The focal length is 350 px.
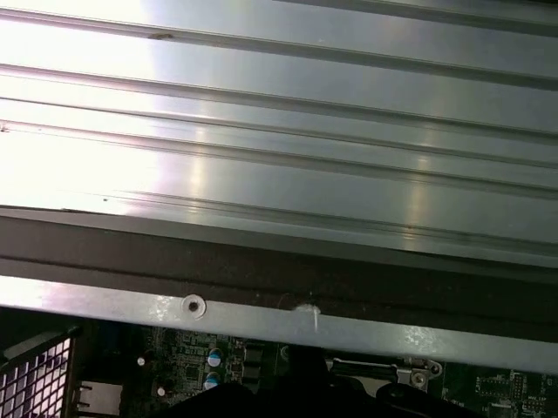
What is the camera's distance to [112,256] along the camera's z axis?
69mm

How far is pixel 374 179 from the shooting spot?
236 mm

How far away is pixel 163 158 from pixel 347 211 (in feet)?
0.434

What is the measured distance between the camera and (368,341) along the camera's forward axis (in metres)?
0.070

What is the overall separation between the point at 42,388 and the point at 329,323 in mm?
161

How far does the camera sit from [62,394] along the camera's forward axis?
17.6 centimetres

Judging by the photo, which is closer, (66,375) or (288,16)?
(66,375)

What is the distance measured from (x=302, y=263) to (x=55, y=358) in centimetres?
16.1

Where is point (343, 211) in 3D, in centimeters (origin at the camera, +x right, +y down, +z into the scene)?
(4.5, -0.2, 23.7)

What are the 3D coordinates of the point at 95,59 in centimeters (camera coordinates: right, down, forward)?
(-12.6, -10.7, 23.6)

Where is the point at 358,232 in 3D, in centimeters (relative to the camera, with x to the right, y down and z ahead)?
(5.5, 1.3, 23.6)

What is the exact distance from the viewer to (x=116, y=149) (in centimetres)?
23.9

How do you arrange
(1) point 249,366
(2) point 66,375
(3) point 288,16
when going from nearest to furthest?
(2) point 66,375 < (1) point 249,366 < (3) point 288,16

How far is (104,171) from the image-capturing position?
0.784 ft

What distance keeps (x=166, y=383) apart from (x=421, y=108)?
243 mm

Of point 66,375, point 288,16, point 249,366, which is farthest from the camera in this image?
point 288,16

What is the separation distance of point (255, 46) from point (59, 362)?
22.0 centimetres

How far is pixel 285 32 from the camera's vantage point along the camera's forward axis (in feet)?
0.764

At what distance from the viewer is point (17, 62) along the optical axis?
0.236m

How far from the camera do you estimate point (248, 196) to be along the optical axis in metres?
0.240

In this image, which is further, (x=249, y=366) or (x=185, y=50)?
(x=185, y=50)

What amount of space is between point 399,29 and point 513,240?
0.159 metres

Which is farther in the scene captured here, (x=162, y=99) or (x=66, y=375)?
(x=162, y=99)
